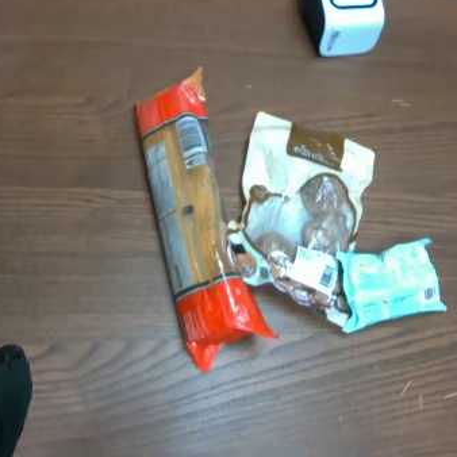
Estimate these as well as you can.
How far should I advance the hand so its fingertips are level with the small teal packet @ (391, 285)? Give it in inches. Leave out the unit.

12.1

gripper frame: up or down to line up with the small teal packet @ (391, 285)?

down

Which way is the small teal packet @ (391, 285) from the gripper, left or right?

right

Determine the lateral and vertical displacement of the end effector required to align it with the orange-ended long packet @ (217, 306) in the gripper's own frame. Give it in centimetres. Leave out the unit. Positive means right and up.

-3.2, -17.2

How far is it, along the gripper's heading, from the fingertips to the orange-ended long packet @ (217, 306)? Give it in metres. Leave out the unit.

0.243

